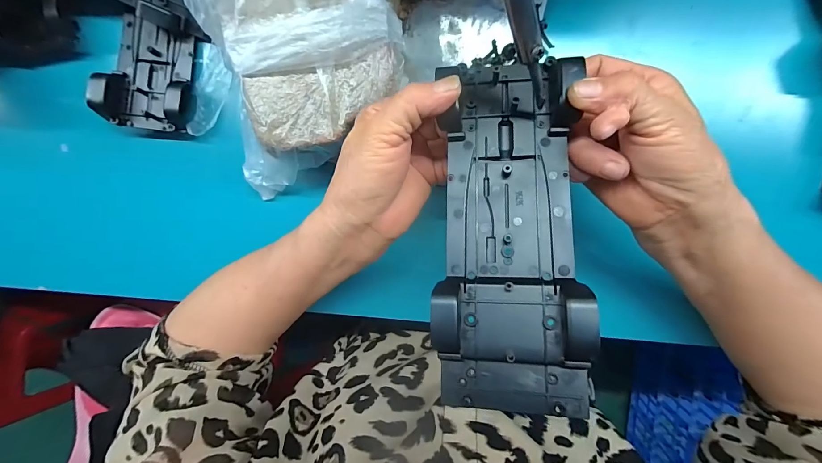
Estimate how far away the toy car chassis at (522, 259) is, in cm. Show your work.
Edges: (515, 64), (515, 413)
Actual size ~ 19.0 cm
Apparent size = 413 - 64 = 349 px
Focal length ~ 350 px
Distance = focal length * actual size / apparent size = 350 * 19.0 / 349 = 19.1 cm
